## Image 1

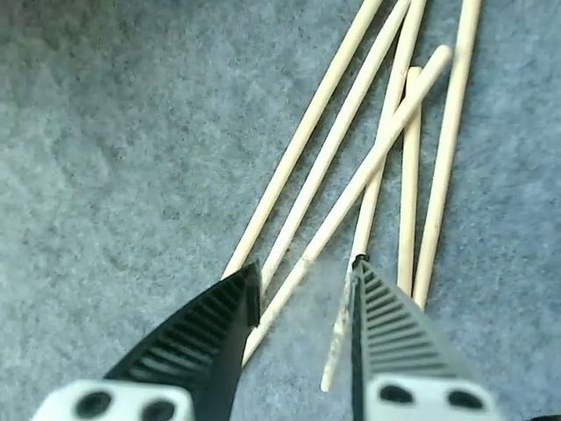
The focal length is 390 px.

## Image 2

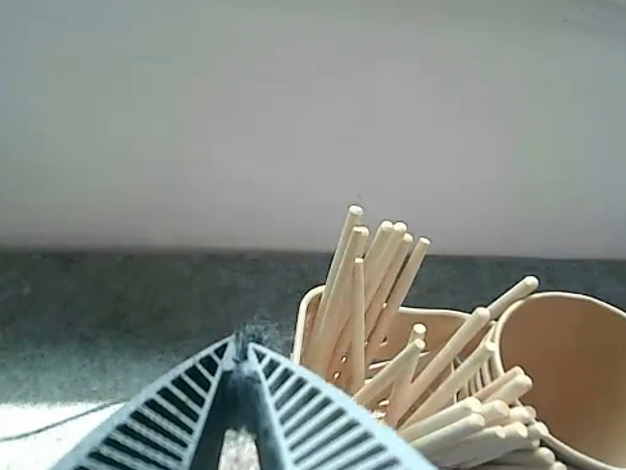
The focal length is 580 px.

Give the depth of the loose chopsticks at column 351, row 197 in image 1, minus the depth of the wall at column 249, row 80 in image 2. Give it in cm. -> -19.4 cm
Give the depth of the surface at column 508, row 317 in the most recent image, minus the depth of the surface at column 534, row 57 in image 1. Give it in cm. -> 9.3 cm
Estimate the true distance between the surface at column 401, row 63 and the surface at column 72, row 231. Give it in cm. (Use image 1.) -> 15.9 cm
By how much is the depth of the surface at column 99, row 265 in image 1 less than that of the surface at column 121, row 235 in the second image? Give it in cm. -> 24.8 cm
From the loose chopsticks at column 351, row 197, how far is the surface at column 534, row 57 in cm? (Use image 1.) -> 8.0 cm
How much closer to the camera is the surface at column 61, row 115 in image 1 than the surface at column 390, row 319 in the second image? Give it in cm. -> 8.6 cm
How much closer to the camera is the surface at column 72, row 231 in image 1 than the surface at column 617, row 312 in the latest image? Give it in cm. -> 5.6 cm
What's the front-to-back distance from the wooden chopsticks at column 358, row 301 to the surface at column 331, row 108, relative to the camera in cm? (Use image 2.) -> 14.6 cm
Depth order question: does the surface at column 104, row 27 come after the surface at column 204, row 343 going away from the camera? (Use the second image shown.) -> No
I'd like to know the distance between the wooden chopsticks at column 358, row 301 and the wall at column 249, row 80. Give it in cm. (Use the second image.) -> 17.9 cm
